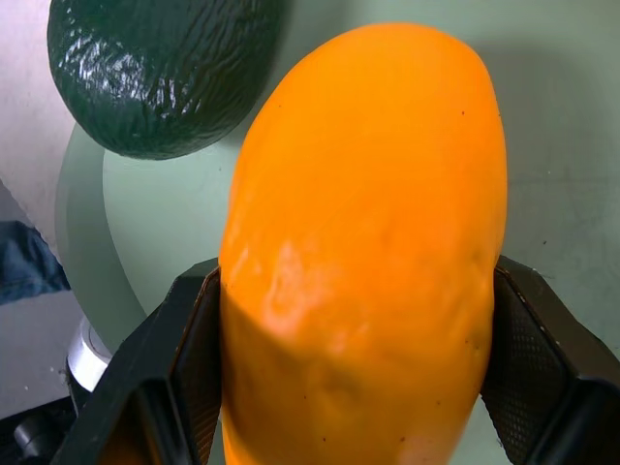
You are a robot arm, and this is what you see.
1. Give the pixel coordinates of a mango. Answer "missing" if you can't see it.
column 368, row 233
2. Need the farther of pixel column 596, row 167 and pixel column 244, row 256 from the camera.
pixel column 596, row 167
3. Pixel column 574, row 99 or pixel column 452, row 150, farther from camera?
pixel column 574, row 99
